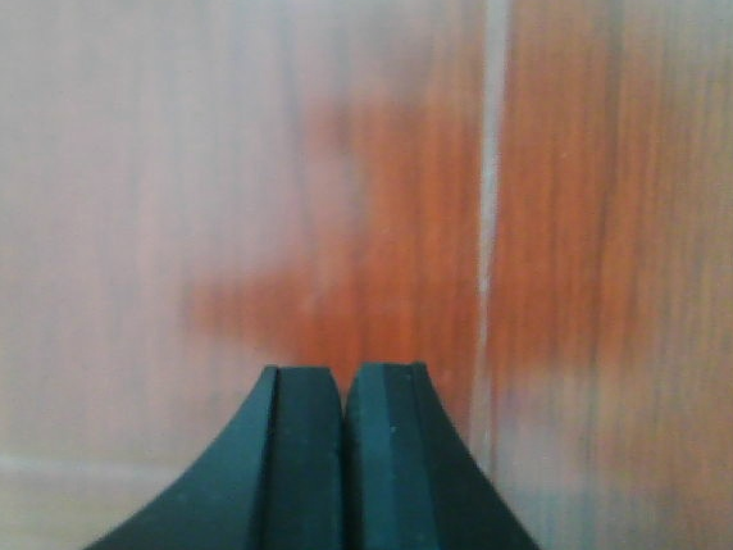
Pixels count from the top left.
Query: Say the depth of the spot at pixel (596, 1).
Result: 13.4 cm
Query: Can you tell how far the spot at pixel (455, 71) is from the camera?
Result: 13.9 cm
Query: Guess how far the spot at pixel (32, 332) is from the lens.
Result: 15.3 cm
Query: Would you say the spot at pixel (636, 199) lies more than 20 cm from where the camera is? Write 1 for yes and 0 for no.
Result: 0
Query: Please report the distance between the lens and the spot at pixel (577, 98).
Result: 14.0 cm
Query: Camera-to-spot at pixel (165, 435) range?
Result: 16.0 cm
Query: Estimate depth: the spot at pixel (578, 373).
Result: 15.4 cm
